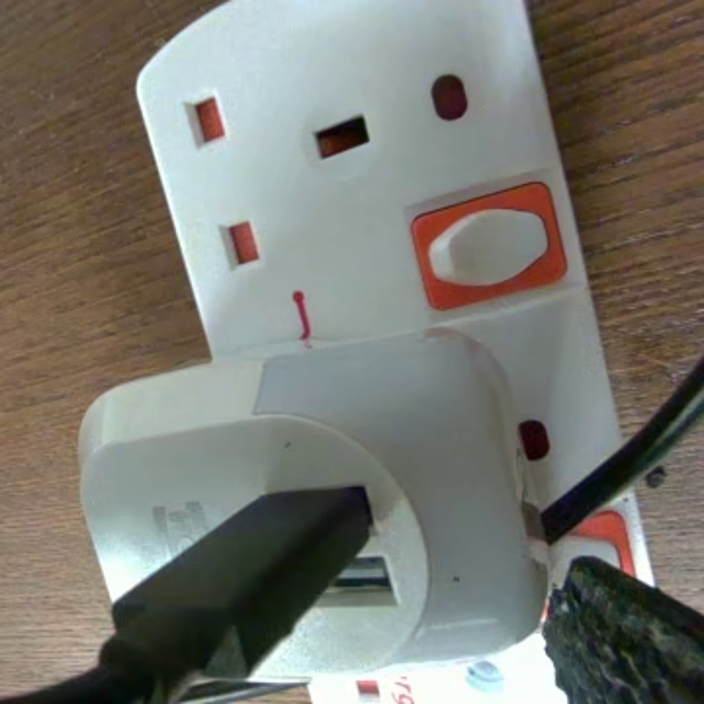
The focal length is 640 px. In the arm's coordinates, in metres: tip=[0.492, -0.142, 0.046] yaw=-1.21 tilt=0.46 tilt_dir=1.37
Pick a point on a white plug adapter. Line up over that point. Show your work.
White plug adapter: at (302, 446)
Where the gripper would land: (351, 465)
Error right in the image: about 0.010 m, after correcting for the viewing angle (in raw pixels, the point is left of the landing spot)
Error up in the image: about 0.025 m
Image right, in the arm's axes = (cos(yaw), sin(yaw)) = (cos(-1.21), sin(-1.21)) = (0.353, -0.936)
Image up, in the arm's axes = (-sin(yaw), cos(yaw)) = (0.936, 0.353)
Move = error right * image right + error up * image up = 0.010 * (0.353, -0.936) + 0.025 * (0.936, 0.353) = (0.027, -0.001) m
Goal = tip + move = (0.492, -0.142) + (0.027, -0.001) = (0.519, -0.143) m
Length of the move = sqrt(0.027^2 + (-0.001)^2) = 0.027 m
Lined up to begin with (within 0.02 m)? 0.027 >= 0.02, so no
